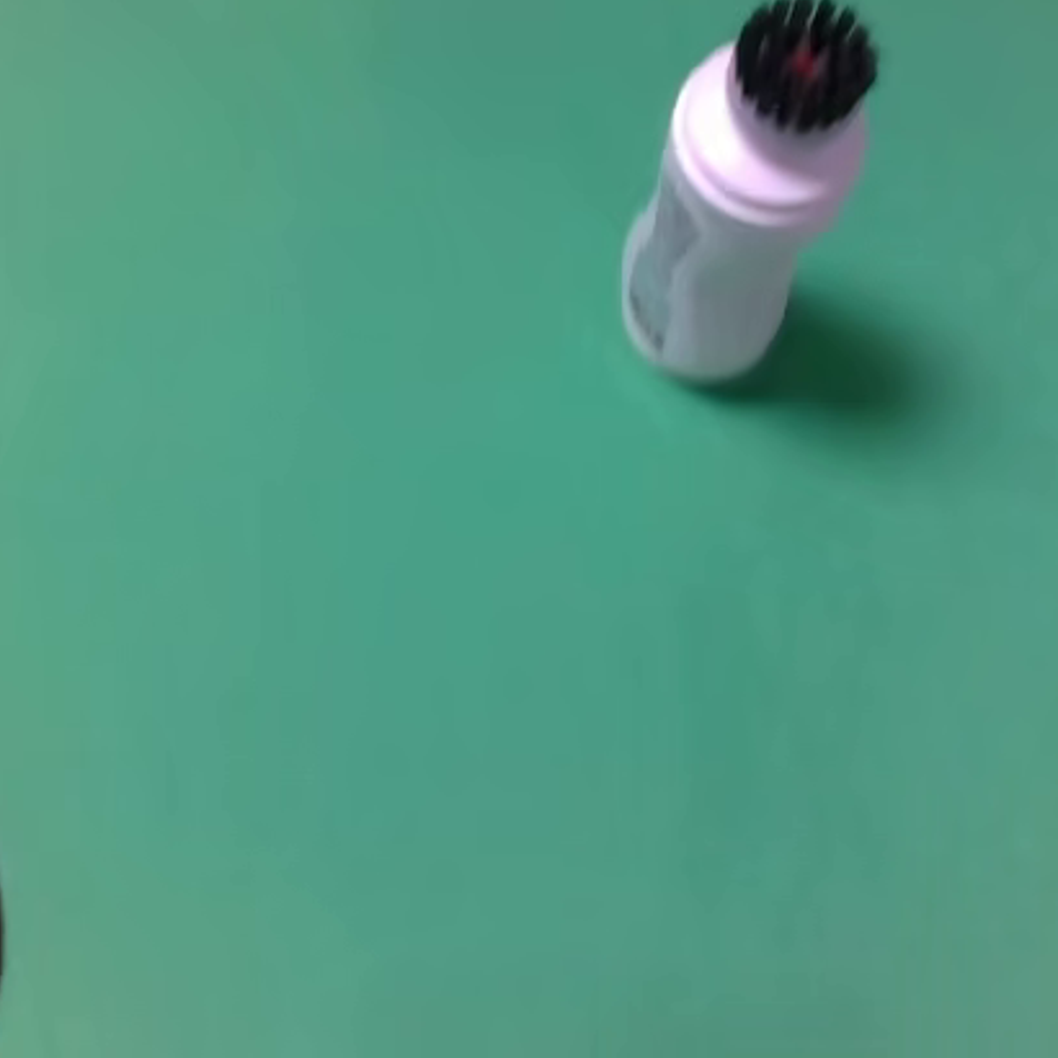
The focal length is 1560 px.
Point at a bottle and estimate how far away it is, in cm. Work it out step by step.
Position in the image: (762, 153)
Opposite edges: (663, 154), (836, 215)
Span in the image = sqrt((836 - 663)^2 + (215 - 154)^2) = 183 px
True span: about 3.9 cm
Depth = focal length * true span / span in the image = 1560 * 3.9 / 183 = 33.2 cm
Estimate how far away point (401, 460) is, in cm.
42.4
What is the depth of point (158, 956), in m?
0.388
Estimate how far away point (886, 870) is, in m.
0.404
